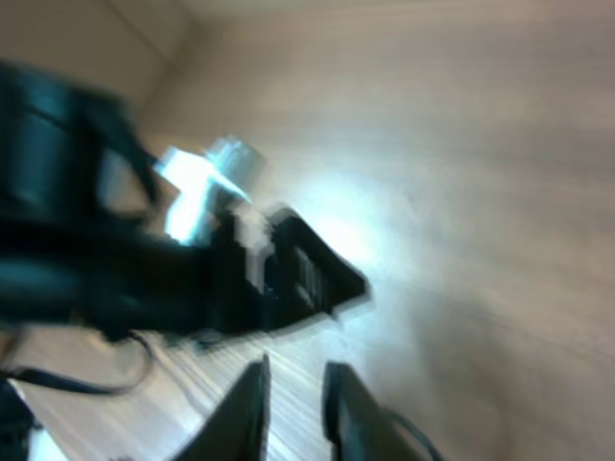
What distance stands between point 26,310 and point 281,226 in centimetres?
12.5

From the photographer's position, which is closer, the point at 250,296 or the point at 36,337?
the point at 250,296

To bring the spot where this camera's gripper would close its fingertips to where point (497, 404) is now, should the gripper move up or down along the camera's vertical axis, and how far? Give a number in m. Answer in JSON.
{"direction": "down", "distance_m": 0.117}

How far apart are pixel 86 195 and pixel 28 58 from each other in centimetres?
66.8

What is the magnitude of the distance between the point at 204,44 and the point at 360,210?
559mm

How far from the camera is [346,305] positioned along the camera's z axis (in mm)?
248

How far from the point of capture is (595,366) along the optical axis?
1.119ft

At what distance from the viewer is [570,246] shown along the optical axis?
15.09 inches

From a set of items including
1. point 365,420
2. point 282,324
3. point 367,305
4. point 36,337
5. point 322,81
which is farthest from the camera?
point 36,337

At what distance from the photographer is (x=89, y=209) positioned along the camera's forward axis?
188 millimetres

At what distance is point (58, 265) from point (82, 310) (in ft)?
0.081

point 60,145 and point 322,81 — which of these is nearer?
point 60,145

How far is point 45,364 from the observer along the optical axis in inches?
27.03

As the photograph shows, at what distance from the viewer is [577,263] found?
0.375m

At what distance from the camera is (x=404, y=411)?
39.6 cm

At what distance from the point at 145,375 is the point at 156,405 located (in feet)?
0.160

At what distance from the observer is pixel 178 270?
0.721ft

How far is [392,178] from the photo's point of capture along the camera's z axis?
1.645 ft

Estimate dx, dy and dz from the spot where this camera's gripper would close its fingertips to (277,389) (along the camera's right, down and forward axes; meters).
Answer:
(-0.032, 0.144, 0.371)

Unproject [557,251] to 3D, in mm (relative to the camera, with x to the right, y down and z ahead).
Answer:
(232, 19, 386)

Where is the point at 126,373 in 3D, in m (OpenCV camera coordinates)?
(-0.260, 0.204, 0.588)

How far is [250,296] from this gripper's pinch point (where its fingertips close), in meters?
0.125

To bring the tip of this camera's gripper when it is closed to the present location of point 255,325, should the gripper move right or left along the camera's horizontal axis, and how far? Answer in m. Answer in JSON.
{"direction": "left", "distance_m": 0.025}

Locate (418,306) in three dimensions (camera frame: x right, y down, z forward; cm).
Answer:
(11.3, 7.8, 42.7)

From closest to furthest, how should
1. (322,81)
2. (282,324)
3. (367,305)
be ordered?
(282,324) < (367,305) < (322,81)

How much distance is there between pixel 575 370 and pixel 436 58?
397mm

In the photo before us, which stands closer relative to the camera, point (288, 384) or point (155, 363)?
point (288, 384)
